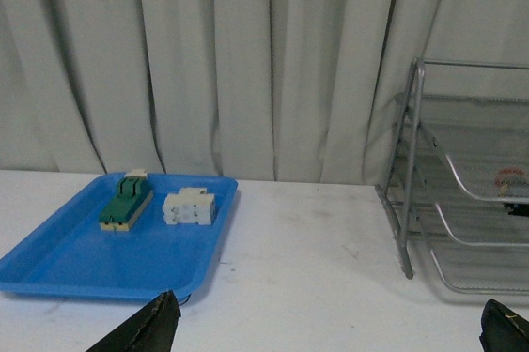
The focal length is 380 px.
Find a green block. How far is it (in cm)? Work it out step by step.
Pixel: (126, 201)
Edge pixels: (114, 195), (141, 214)
Size in the image = √((141 − 114)² + (214 − 195)²) = 33 px
Physical size ≈ 5.6 cm
Distance = focal length × physical size ÷ size in the image = 380 × 5.6 ÷ 33 = 64.5 cm
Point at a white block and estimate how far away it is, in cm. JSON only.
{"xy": [189, 208], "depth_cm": 58.9}
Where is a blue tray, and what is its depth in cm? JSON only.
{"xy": [74, 264], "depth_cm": 51.5}
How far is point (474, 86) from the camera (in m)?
0.628
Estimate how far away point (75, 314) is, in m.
0.438
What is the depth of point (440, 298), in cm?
47.8
